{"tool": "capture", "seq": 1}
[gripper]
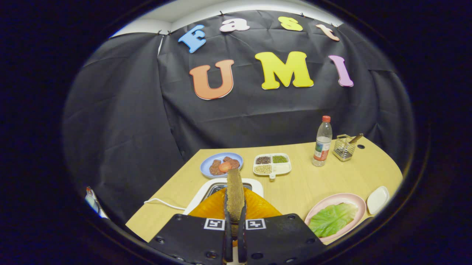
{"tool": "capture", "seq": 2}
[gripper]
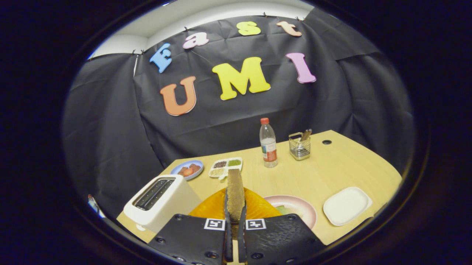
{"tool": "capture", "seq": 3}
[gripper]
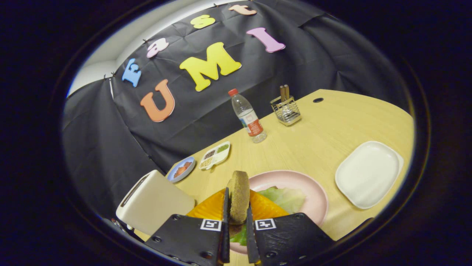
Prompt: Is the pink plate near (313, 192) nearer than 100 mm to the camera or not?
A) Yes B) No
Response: B) No

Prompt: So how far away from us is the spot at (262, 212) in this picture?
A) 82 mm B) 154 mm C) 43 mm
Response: A) 82 mm

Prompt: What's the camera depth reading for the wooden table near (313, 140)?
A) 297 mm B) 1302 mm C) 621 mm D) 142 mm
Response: A) 297 mm

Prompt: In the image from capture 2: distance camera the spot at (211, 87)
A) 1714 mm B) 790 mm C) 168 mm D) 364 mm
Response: B) 790 mm

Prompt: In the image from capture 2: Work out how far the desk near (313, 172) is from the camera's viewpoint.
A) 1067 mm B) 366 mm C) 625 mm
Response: B) 366 mm

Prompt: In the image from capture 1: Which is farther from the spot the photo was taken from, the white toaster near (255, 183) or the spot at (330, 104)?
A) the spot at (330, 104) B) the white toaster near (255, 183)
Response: A) the spot at (330, 104)

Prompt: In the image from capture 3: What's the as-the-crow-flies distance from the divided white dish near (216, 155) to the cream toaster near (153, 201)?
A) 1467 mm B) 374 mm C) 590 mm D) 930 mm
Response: B) 374 mm

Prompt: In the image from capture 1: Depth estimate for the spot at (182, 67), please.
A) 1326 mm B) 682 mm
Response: B) 682 mm

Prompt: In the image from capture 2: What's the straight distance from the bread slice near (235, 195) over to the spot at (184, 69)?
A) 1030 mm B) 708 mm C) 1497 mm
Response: A) 1030 mm

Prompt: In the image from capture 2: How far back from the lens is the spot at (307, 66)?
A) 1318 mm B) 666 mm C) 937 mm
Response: B) 666 mm

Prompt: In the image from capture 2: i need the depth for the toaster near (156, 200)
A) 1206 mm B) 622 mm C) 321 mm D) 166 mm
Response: D) 166 mm

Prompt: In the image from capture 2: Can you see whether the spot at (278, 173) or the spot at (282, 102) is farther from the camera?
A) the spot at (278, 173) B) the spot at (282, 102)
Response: B) the spot at (282, 102)

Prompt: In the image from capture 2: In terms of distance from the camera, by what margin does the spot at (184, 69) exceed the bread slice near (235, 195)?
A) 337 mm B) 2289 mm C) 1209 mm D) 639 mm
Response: D) 639 mm

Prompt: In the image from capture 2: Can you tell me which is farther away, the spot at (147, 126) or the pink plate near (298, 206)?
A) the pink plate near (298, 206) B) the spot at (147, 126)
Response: B) the spot at (147, 126)

